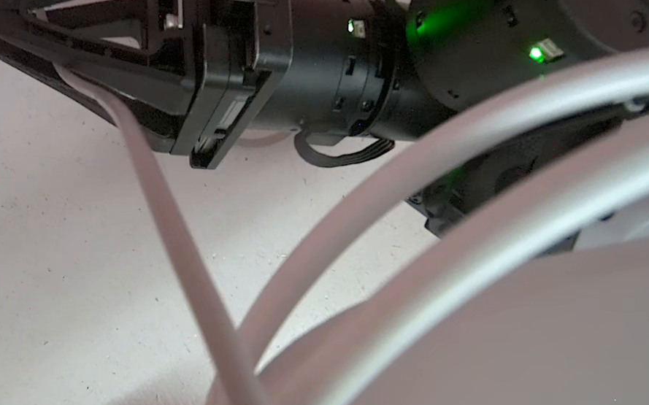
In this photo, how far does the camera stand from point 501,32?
6.94 inches

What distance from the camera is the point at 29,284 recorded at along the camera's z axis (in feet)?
0.838

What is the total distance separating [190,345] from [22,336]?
105mm

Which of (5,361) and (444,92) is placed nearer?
(444,92)

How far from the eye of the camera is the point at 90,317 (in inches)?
10.75

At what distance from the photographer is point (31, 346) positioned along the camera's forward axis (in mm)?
253

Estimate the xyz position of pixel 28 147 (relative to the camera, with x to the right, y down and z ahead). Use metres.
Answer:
(-0.174, -0.031, 0.260)

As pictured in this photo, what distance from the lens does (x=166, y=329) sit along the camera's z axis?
297 mm

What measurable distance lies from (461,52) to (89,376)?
251 millimetres

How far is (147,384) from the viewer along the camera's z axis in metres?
0.289

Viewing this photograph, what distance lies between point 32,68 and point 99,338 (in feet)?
0.534

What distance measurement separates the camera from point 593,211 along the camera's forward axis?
7.1 cm

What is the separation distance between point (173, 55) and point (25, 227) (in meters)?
0.156

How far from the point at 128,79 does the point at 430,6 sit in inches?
4.46

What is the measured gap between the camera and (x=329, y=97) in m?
0.211

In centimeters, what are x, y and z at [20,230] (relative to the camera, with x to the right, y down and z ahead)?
(-17.7, 1.5, 25.5)

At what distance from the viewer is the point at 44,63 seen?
0.588 feet

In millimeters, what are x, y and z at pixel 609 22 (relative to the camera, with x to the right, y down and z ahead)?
(78, -47, 169)

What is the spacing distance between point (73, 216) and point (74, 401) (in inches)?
4.18
